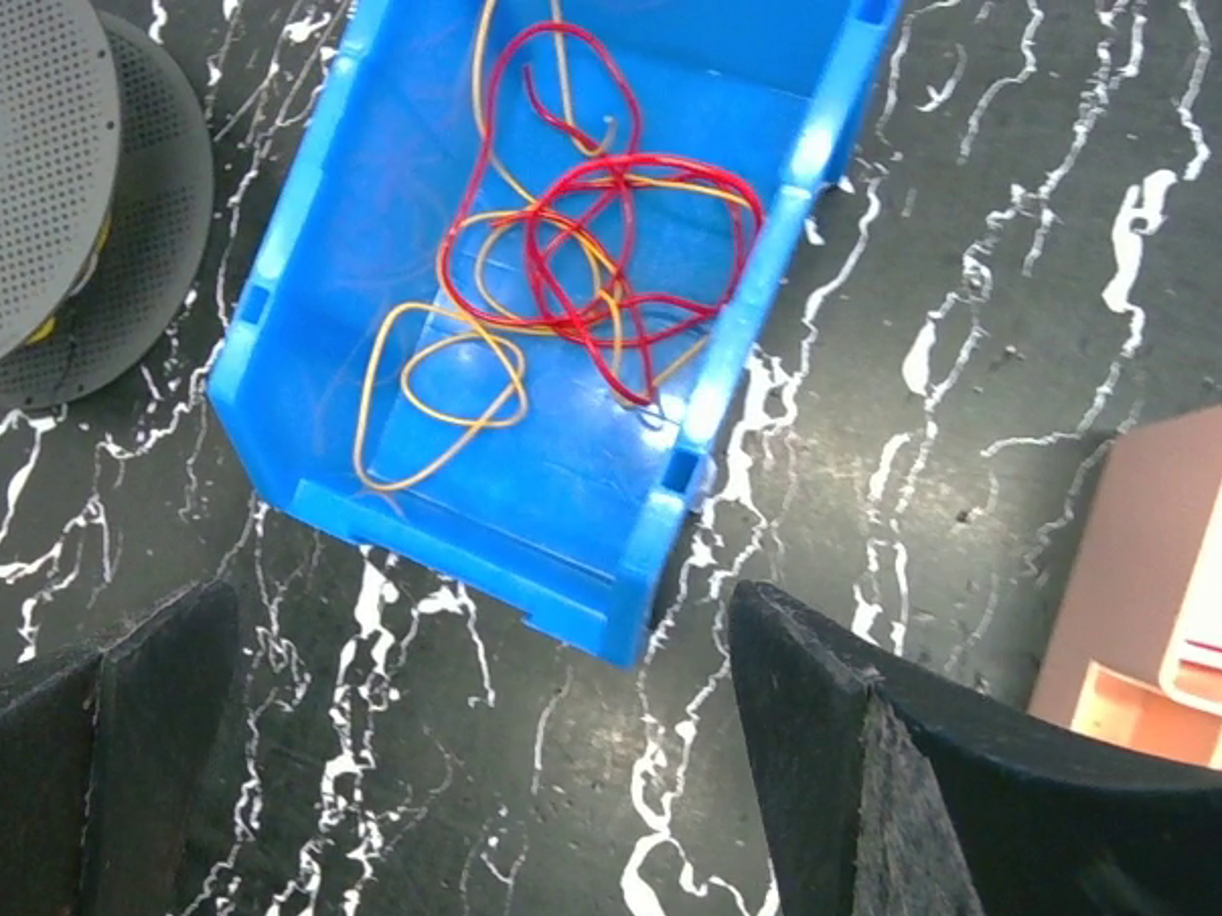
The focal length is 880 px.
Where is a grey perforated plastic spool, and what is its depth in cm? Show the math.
Position in the image: (114, 319)
Edge pixels: (46, 406), (179, 70)
Span in the image = sqrt((179 - 46)**2 + (406 - 70)**2) = 361 px
Real span ~ 17.1 cm
Distance = focal length * real span / span in the image = 880 * 17.1 / 361 = 41.7 cm
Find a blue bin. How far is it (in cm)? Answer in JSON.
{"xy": [550, 515], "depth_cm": 35.8}
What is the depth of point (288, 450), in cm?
31.5
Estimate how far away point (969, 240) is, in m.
0.326
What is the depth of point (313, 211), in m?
0.273
